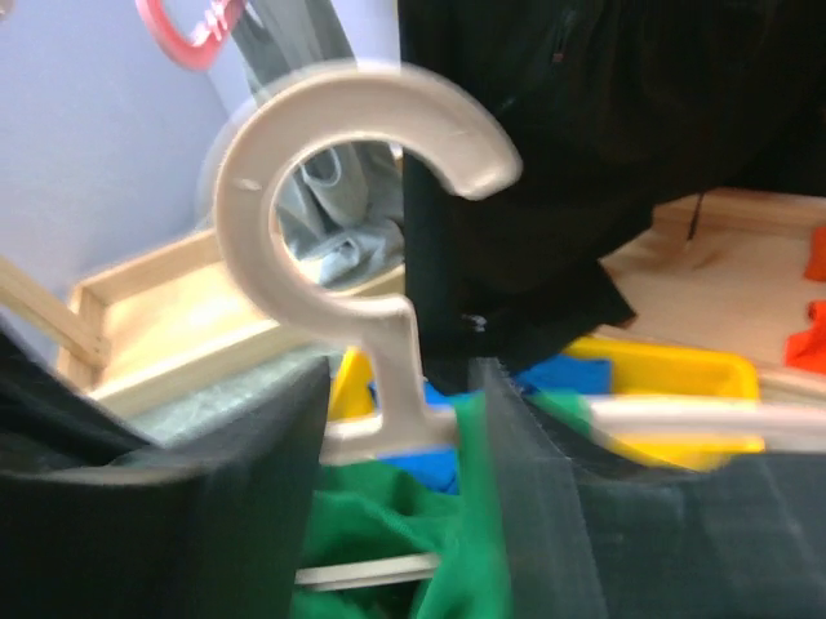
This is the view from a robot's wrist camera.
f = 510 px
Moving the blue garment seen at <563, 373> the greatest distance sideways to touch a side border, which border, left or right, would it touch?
left
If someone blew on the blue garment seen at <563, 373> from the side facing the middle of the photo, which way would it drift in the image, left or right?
right
